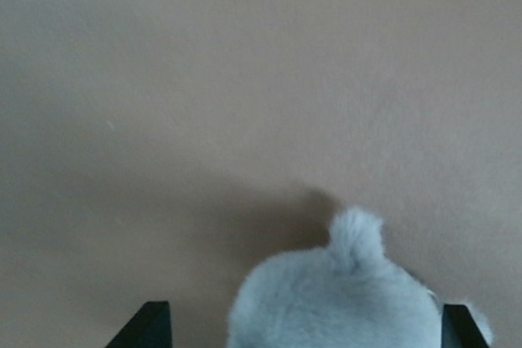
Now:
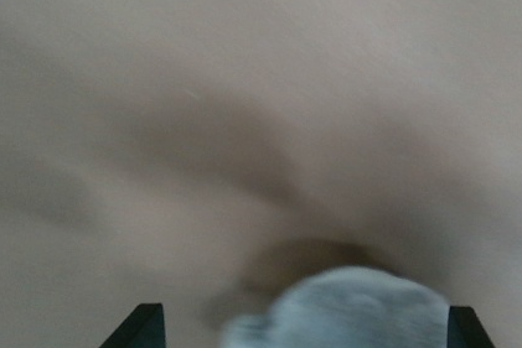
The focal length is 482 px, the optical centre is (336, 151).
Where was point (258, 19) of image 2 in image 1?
[171, 51]
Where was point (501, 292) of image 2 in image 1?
[508, 294]
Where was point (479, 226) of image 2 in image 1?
[458, 221]
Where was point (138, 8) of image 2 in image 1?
[57, 62]
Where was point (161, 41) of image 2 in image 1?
[84, 88]
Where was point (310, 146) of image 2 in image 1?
[250, 165]
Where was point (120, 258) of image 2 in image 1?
[83, 305]
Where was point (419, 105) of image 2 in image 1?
[354, 105]
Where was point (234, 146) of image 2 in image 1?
[174, 176]
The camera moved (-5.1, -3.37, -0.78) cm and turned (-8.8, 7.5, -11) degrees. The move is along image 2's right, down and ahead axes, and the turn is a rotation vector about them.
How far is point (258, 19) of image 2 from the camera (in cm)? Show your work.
Same point in image 1: (171, 51)
Lens distortion: small
Corrected for the turn = (171, 51) rotated by (8.8, -7.5, 11) degrees = (119, -77)
Disparity in x = 119 - 258 = -139 px
Pixels from centre = 119 - 336 = -217 px
Depth = (focal length * move right - pixels from centre * move ahead) / disparity = (482 * (-5.1) - (-217) * (-0.78)) / (-139) = (-2458.2 - 169.26) / (-139) = -2627.46 / (-139) = 18.9 cm
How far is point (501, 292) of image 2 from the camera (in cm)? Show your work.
Same point in image 1: (508, 294)
Lens distortion: small
Corrected for the turn = (508, 294) rotated by (8.8, -7.5, 11) degrees = (414, 235)
Disparity in x = 414 - 501 = -87 px
Pixels from centre = 414 - 336 = 78 px
Depth = (focal length * move right - pixels from centre * move ahead) / disparity = (482 * (-5.1) - 78 * (-0.78)) / (-87) = (-2458.2 - (-60.84)) / (-87) = -2397.36 / (-87) = 27.6 cm
